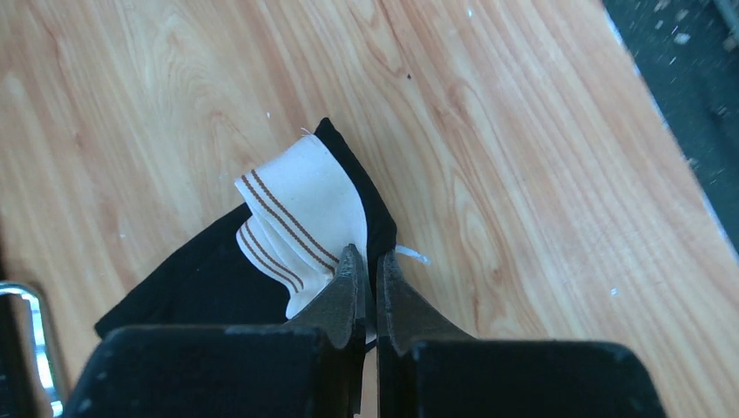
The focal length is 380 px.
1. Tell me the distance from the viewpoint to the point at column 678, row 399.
The camera is 13.4 centimeters from the point at column 678, row 399.
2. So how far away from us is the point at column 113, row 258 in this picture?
Its depth is about 22.1 centimeters.
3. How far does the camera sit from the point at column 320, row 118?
17.0 centimeters from the camera.
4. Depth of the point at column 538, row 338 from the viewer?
Estimated at 14.7 centimeters.
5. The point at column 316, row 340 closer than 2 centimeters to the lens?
no
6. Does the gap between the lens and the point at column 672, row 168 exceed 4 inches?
yes
